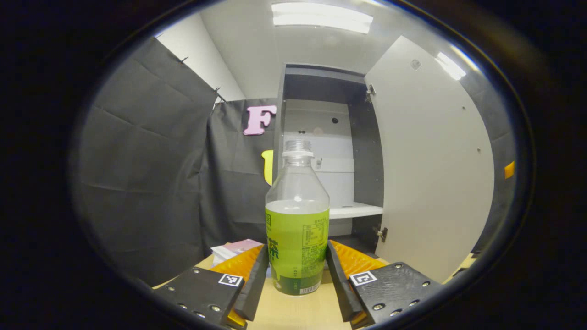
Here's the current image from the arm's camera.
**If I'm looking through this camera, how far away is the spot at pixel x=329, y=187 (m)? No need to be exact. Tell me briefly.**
From the lens, the spot at pixel x=329, y=187 is about 0.71 m away.

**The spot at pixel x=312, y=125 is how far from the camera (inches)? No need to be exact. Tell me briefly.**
Looking through the camera, the spot at pixel x=312, y=125 is about 30 in away.

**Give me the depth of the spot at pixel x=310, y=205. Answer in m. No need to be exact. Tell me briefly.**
Relative to the camera, the spot at pixel x=310, y=205 sits at a depth of 0.12 m.

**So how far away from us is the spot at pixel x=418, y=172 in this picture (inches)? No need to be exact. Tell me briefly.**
The camera sees the spot at pixel x=418, y=172 at a depth of 11 in.

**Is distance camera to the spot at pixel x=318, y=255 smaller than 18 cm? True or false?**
True.

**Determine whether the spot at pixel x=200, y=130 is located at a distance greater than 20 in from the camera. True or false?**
True.

